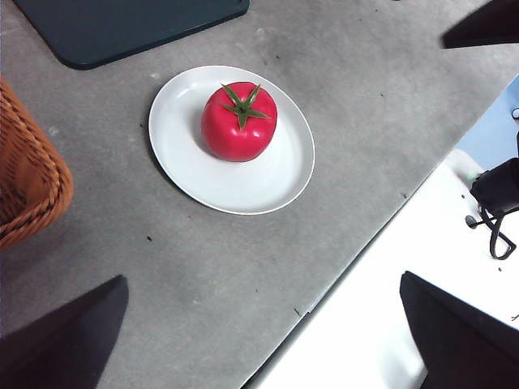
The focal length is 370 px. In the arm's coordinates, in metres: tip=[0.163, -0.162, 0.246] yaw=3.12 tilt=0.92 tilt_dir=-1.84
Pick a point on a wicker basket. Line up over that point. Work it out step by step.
Wicker basket: pixel (36, 188)
Spot straight below the gripper: (185, 358)
Gap right in the image ≈ -0.130 m
Gap up in the image ≈ 0.110 m
Image right, in the arm's axes = (cos(yaw), sin(yaw)) = (cos(3.12), sin(3.12)) = (-1.000, 0.022)
Image up, in the arm's axes = (-sin(yaw), cos(yaw)) = (-0.022, -1.000)
Move = gap right · image right + gap up · image up = -0.130 · (-1.000, 0.022) + 0.110 · (-0.022, -1.000) = (0.128, -0.113) m
New position = tip + move = (0.163, -0.162) + (0.128, -0.113) = (0.291, -0.275) m
Distance to move = √(0.128² + (-0.113)²) = 0.171 m
Lined up before the move (within 0.02 m)? 0.171 ≥ 0.02, so no
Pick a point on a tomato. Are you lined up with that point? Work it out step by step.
Tomato: pixel (240, 113)
Spot straight below the gripper: (185, 358)
Gap right in the image ≈ 0.022 m
Gap up in the image ≈ 0.213 m
Image right, in the arm's axes = (cos(yaw), sin(yaw)) = (cos(3.12), sin(3.12)) = (-1.000, 0.022)
Image up, in the arm's axes = (-sin(yaw), cos(yaw)) = (-0.022, -1.000)
Move = gap right · image right + gap up · image up = 0.022 · (-1.000, 0.022) + 0.213 · (-0.022, -1.000) = (-0.027, -0.213) m
New position = tip + move = (0.163, -0.162) + (-0.027, -0.213) = (0.136, -0.375) m
Distance to move = √((-0.027)² + (-0.213)²) = 0.215 m
Lined up (within 0.02 m)? 0.215 ≥ 0.02, so no
